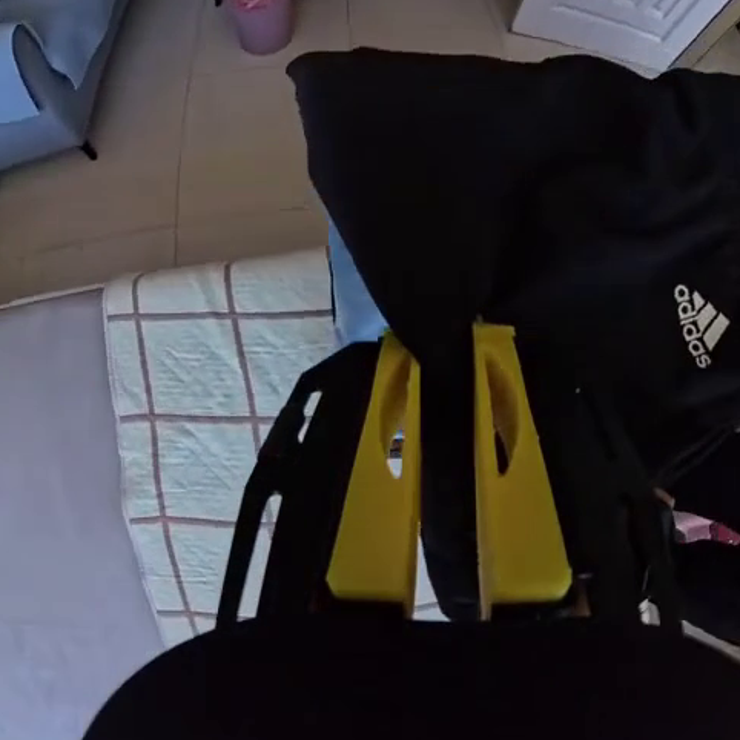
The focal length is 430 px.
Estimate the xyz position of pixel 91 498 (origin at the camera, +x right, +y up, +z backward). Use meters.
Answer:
(-0.547, -0.254, -0.733)

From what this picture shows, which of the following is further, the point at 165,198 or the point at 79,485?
the point at 165,198

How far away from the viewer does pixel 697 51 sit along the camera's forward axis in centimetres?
141.7

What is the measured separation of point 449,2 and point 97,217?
5.744 feet

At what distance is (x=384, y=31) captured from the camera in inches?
57.08

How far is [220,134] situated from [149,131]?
0.29 m

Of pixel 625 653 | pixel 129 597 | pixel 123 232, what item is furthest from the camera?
pixel 123 232

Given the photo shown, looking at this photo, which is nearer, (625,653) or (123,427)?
(625,653)

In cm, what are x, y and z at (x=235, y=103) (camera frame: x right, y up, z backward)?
(-52.3, 95.4, -135.9)

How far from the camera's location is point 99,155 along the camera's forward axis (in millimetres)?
1317

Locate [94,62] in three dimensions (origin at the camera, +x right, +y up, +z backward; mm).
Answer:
(-1073, 1086, -1162)

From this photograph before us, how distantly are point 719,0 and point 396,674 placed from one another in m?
2.52

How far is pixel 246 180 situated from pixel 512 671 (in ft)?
4.96

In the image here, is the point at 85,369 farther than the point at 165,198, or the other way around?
the point at 165,198

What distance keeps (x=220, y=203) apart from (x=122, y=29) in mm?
1109

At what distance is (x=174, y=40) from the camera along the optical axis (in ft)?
4.50

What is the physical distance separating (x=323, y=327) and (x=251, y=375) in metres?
0.15

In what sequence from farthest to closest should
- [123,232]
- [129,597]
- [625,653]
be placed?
1. [123,232]
2. [129,597]
3. [625,653]

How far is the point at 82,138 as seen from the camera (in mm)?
1243

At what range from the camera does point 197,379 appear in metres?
0.76

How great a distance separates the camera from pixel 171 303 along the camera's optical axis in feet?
2.53

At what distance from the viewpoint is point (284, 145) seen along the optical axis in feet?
4.43

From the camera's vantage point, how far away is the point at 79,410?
74.4 cm
